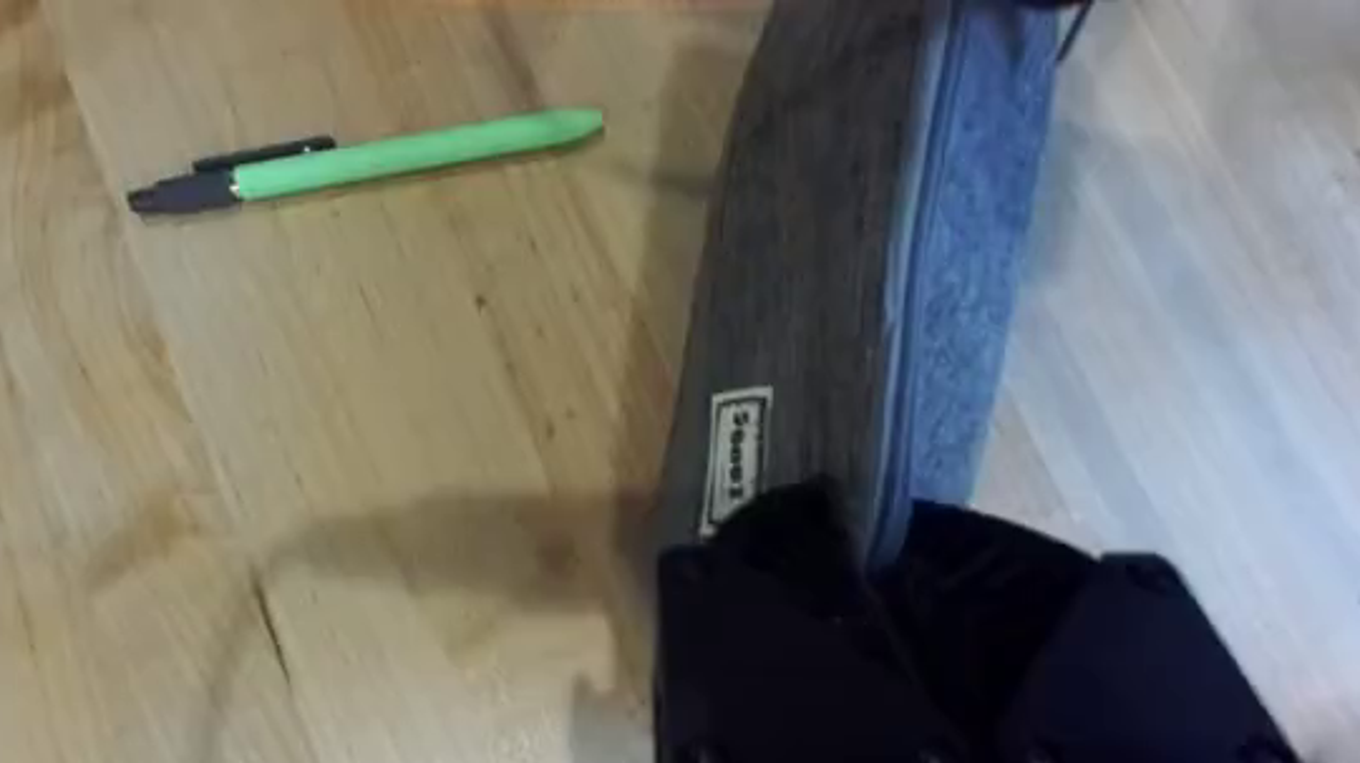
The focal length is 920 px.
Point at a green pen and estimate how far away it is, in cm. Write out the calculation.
Position in the image: (293, 167)
Endpoints: (130, 197), (601, 111)
Span in pixels = sqrt((601 - 130)^2 + (197 - 111)^2) = 479 px
Real span: about 14.8 cm
Distance = focal length * real span / span in pixels = 920 * 14.8 / 479 = 28.4 cm
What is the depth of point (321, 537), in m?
0.27
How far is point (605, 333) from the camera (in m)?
0.28
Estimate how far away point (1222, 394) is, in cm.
27.5
